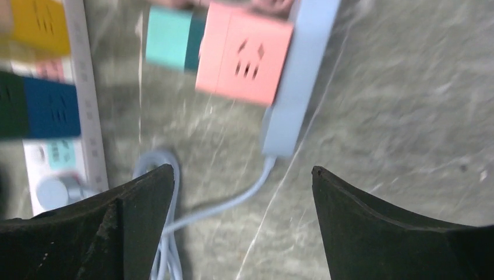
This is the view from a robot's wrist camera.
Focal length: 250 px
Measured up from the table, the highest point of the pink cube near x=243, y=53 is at 9.2 cm.
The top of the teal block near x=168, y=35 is 8.1 cm above the table.
